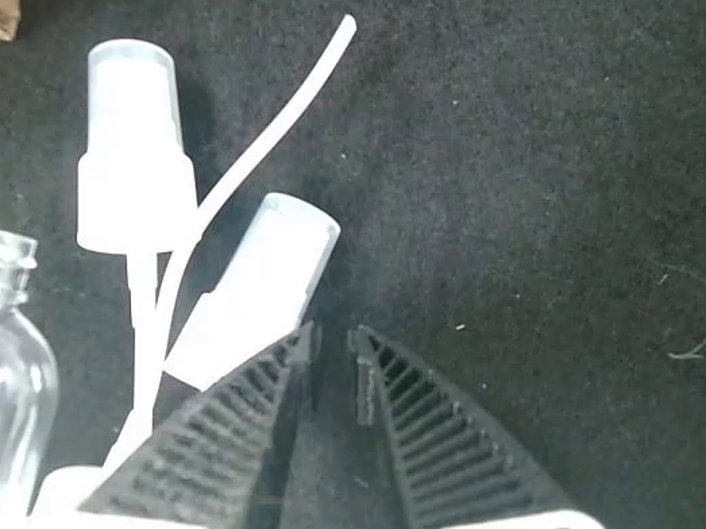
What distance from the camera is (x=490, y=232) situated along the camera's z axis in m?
0.14

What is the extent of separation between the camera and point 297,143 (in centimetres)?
14.2

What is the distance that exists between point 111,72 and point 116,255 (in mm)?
40

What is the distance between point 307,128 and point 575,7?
2.78 inches

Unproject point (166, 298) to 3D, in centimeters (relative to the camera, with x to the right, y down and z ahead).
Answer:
(-3.9, 0.7, 13.0)

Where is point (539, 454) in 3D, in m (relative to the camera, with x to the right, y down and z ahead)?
(0.042, 0.043, 0.140)

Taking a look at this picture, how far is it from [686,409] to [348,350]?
7.9 centimetres

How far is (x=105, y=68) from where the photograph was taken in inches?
5.13

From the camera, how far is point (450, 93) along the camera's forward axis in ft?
0.47

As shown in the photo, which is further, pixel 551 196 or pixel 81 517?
pixel 551 196

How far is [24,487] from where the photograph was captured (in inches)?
5.28

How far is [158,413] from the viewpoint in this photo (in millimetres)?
137

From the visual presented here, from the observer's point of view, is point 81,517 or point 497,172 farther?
point 497,172

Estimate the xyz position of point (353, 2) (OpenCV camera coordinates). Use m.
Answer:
(0.000, -0.062, 0.144)

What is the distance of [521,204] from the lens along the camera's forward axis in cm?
14.2

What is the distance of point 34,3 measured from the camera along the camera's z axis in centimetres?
14.4

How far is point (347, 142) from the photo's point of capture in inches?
5.61

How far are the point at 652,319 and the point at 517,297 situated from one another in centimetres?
3.2

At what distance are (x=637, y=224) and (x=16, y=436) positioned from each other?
5.71 inches

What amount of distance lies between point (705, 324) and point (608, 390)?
0.090ft
